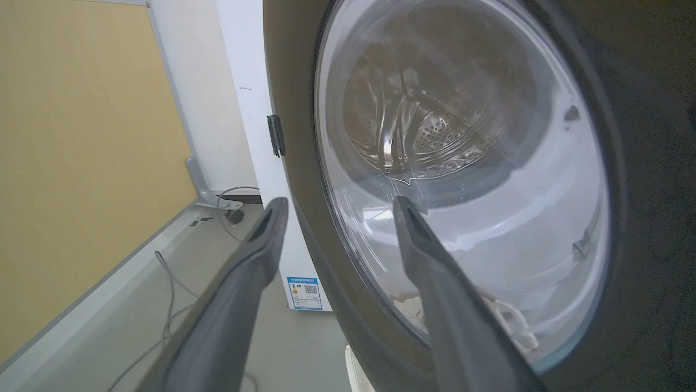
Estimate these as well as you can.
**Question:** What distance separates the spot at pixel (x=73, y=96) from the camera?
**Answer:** Looks like 25.2 in.

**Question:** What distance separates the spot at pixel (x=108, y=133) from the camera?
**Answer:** Looks like 29.0 in.

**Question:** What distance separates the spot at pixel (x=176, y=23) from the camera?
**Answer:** Looks like 33.1 in.

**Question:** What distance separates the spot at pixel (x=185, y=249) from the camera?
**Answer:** Looks like 37.0 in.

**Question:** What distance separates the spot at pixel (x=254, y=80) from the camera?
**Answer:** Looks like 15.3 in.

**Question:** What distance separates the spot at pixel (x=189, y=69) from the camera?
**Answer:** Looks like 35.9 in.

